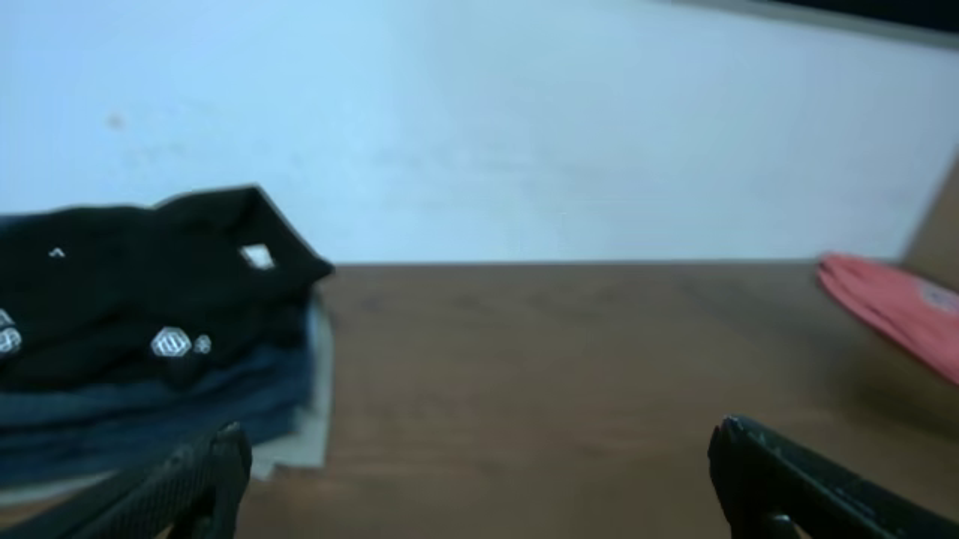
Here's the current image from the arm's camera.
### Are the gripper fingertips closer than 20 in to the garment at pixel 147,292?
Yes.

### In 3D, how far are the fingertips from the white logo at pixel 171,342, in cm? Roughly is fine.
That's about 30 cm.

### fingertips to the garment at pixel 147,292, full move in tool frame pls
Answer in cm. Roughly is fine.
Measured from the fingertips in the gripper's frame, the garment at pixel 147,292 lies 22 cm to the left, 8 cm down and 21 cm forward.

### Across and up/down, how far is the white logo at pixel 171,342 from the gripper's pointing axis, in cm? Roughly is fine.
Go 20 cm to the left and 11 cm down.

